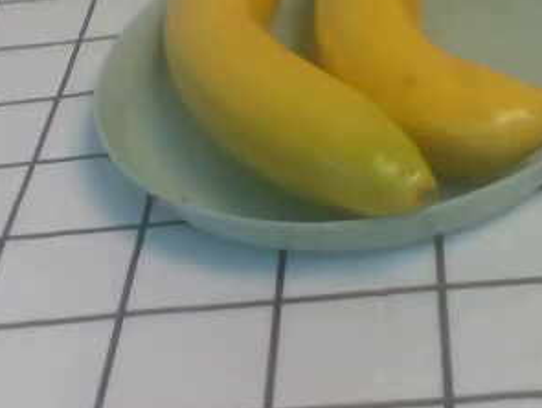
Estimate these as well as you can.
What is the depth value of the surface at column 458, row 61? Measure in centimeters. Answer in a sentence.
I'd estimate 36.3 cm.
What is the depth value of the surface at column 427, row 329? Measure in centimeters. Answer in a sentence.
I'd estimate 32.7 cm.
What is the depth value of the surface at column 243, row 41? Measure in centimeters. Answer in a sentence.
I'd estimate 38.6 cm.
